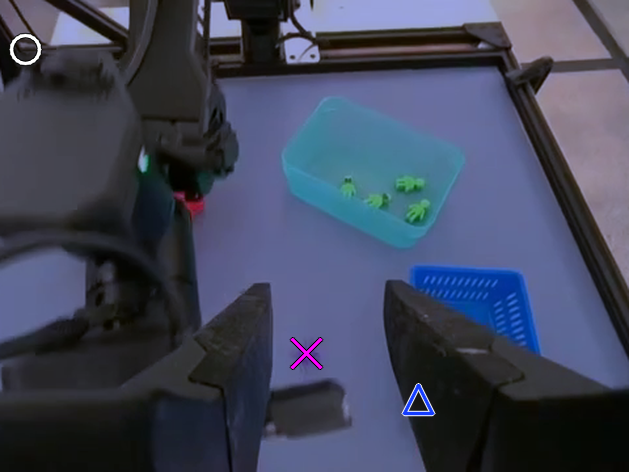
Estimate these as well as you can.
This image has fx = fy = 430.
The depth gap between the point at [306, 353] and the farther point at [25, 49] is 148 mm.
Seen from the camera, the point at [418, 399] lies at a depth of 86 mm.
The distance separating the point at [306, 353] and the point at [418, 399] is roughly 369 mm.
